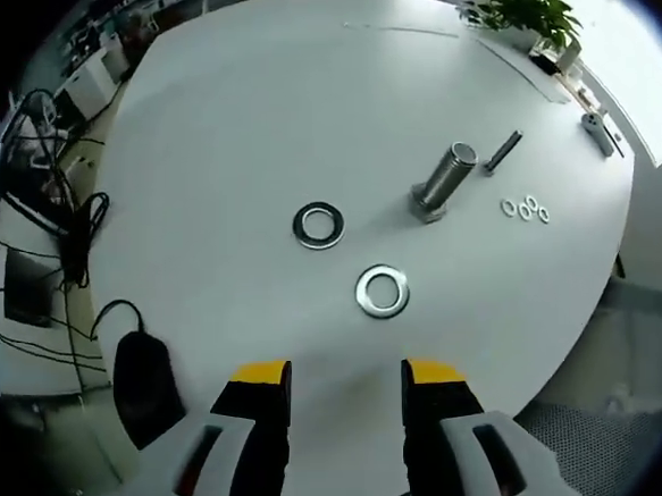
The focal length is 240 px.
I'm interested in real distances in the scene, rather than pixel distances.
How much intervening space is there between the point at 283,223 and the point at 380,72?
0.242 metres

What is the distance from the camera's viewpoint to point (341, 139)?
0.199m

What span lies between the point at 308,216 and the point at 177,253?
0.109 metres

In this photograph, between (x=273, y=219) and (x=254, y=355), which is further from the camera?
(x=273, y=219)

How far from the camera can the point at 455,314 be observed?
152mm

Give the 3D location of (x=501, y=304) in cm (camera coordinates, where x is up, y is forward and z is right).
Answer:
(-4.5, 15.4, 13.7)

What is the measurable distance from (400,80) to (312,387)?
33.5cm

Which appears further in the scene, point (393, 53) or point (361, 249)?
point (393, 53)

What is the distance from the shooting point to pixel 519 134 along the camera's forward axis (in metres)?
0.140

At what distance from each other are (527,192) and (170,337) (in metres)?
0.363

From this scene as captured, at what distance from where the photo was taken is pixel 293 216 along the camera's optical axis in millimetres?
174

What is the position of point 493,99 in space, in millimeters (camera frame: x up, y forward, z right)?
(230, 249, 242)

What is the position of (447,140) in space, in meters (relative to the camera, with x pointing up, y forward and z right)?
(0.111, 0.206, 0.117)

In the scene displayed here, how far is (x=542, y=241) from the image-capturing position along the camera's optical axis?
0.571 feet

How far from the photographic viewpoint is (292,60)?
0.251 metres

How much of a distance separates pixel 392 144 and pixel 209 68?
12.19 inches

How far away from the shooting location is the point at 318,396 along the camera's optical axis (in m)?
0.134

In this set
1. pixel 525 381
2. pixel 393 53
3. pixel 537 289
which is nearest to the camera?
pixel 525 381

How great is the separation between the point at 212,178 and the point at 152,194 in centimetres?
7.0

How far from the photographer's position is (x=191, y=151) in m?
0.196

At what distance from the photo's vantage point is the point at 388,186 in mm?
184

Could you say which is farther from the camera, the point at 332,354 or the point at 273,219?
the point at 273,219

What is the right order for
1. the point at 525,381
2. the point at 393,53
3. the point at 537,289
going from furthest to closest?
the point at 393,53 → the point at 537,289 → the point at 525,381
